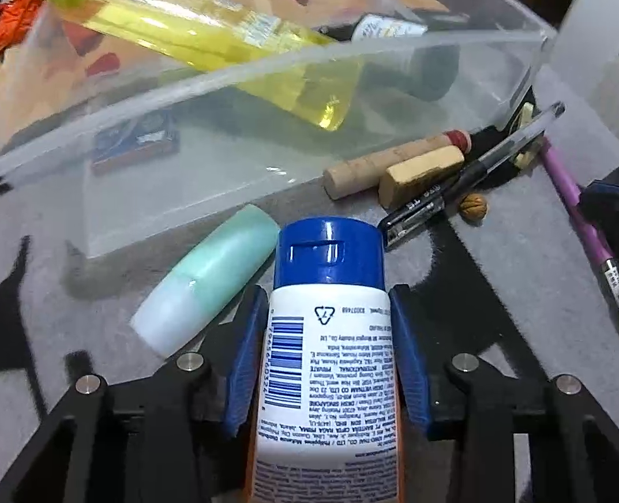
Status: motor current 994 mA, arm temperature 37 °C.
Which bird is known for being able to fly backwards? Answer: The hummingbird
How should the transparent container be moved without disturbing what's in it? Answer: Hold it by opposite sides and keep it level so its contents don't slide or spill.
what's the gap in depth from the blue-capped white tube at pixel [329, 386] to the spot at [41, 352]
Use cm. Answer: 2.9cm
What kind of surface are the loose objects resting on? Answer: They are resting on a grey fabric-like surface with black markings.
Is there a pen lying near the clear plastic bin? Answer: Yes, there is.
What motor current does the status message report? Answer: 994 mA
